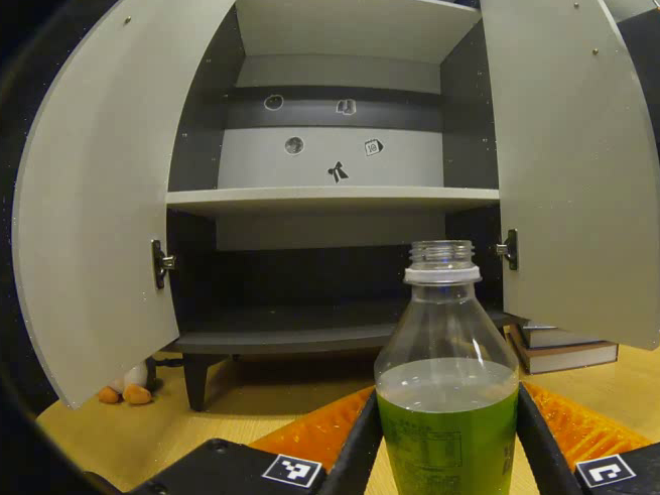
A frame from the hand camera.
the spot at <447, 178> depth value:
601mm
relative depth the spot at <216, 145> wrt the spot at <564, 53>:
379mm
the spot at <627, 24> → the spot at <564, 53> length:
1102mm
